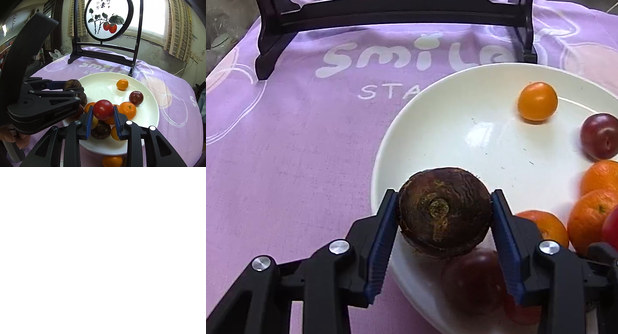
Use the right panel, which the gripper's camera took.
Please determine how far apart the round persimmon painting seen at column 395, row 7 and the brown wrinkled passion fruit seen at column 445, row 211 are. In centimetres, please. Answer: 28.6 cm.
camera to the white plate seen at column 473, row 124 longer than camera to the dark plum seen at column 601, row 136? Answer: Yes.
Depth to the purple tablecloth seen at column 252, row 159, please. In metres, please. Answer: 0.225 m.
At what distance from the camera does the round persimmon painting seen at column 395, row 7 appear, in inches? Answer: 11.4 in.
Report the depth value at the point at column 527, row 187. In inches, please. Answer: 7.5 in.
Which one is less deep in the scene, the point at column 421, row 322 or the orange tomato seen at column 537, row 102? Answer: The point at column 421, row 322.
